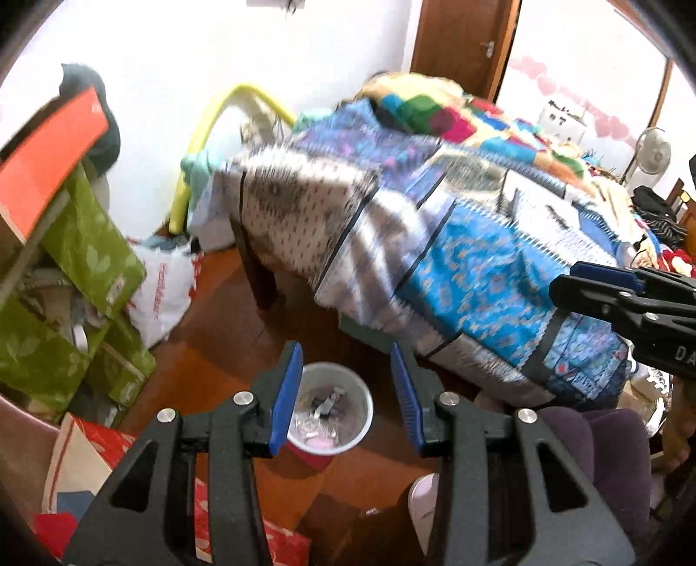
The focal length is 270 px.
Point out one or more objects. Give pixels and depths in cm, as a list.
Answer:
- patchwork quilt (479, 244): 36.0 cm
- small white trash bin (363, 394): 48.1 cm
- white shopping bag (161, 296): 62.8 cm

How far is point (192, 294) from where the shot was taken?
0.766 m

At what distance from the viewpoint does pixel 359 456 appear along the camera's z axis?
55.4 centimetres

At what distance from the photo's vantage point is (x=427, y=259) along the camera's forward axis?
14.60 inches

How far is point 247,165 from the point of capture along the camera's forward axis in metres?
0.388

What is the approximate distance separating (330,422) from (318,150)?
57.9 cm

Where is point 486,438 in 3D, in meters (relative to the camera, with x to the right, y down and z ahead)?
(0.043, 0.049, 0.065)

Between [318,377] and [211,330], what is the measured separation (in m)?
0.393

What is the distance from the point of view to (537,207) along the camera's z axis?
446 mm

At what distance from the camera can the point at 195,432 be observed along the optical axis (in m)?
0.065

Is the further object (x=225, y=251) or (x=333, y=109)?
(x=333, y=109)

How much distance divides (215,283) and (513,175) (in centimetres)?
91.9

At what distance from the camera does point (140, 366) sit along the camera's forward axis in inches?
21.57

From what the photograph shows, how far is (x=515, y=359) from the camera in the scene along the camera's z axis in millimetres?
351

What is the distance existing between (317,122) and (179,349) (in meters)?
0.736

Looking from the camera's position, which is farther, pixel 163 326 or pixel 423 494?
pixel 163 326

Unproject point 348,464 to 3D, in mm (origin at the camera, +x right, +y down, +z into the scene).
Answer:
(0, 444, 538)

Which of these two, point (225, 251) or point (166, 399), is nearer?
point (166, 399)
